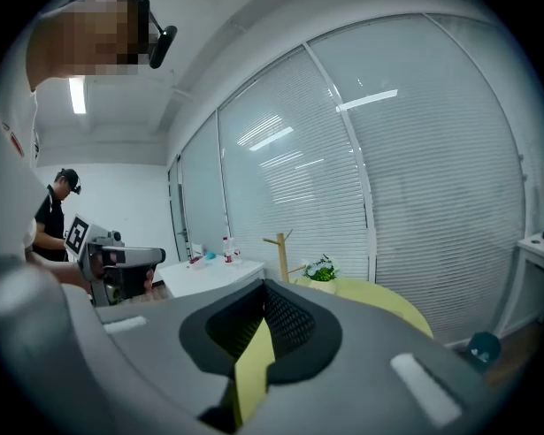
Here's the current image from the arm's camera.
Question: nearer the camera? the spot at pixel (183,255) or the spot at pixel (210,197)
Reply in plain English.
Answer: The spot at pixel (210,197) is closer.

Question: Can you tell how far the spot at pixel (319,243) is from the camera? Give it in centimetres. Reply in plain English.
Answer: Its depth is about 76.5 cm.

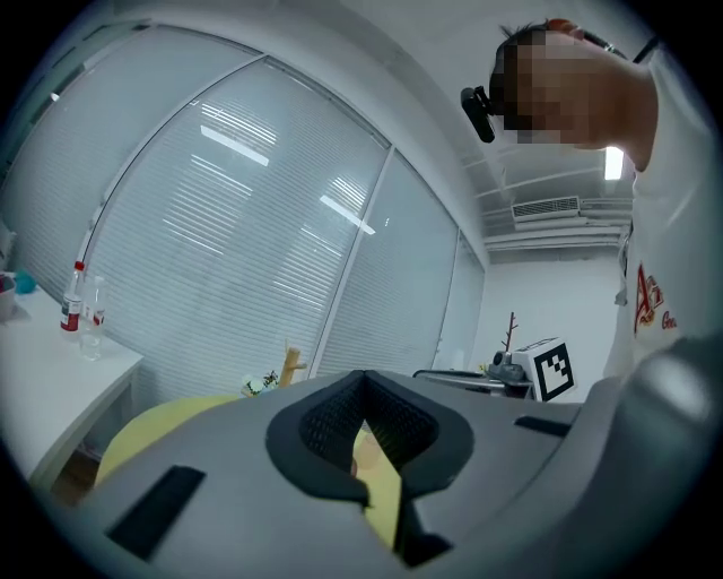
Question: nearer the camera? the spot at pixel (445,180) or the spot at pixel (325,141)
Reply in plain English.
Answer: The spot at pixel (325,141) is closer.

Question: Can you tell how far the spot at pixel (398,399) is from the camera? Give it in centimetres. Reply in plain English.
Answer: Its depth is about 7.7 cm.

